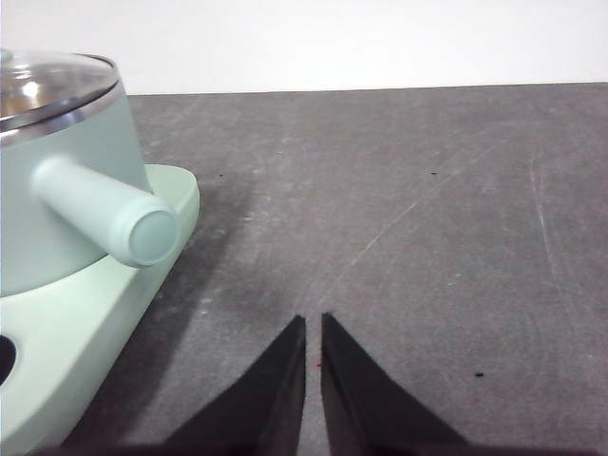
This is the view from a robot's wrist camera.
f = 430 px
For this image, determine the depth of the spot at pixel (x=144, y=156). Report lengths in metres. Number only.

0.515

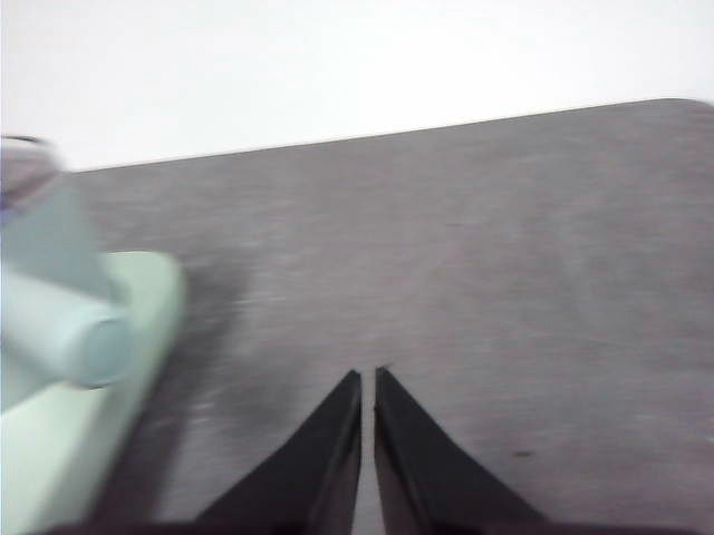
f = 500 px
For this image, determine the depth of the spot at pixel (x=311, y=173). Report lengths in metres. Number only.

0.610

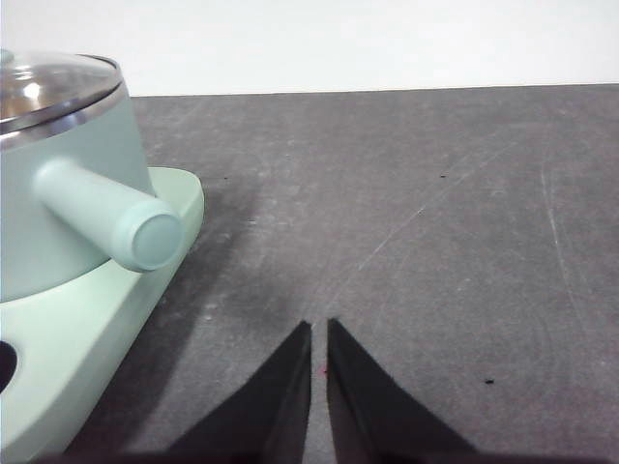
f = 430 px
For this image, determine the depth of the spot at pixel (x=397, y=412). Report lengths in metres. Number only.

0.076

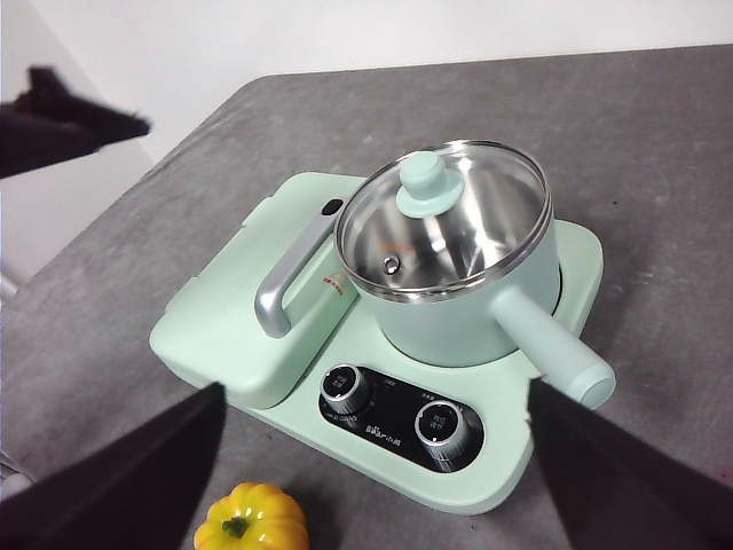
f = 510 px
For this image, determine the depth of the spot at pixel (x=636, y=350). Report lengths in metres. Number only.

0.404

